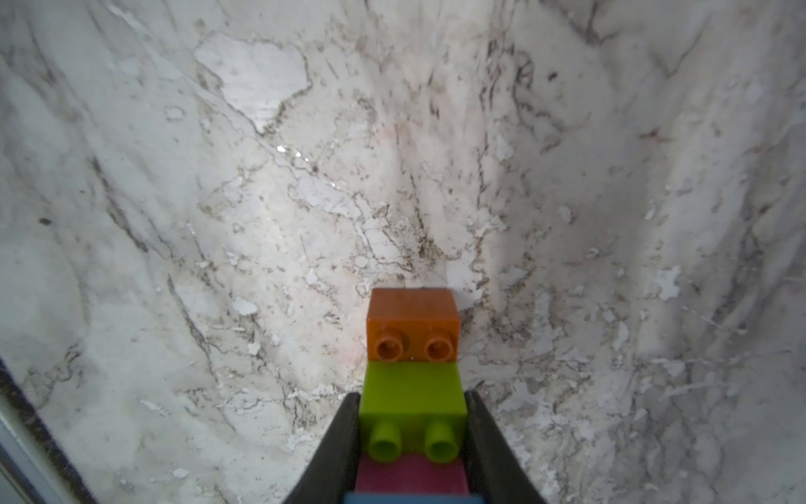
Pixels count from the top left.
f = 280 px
Q: Tell me the gap between the fingertips and the lime green brick. Measure in cm.
A: 1.8
Q: How far are you from the lego at (412,317)? Measure from the fingertips. Measure in cm.
A: 3.0
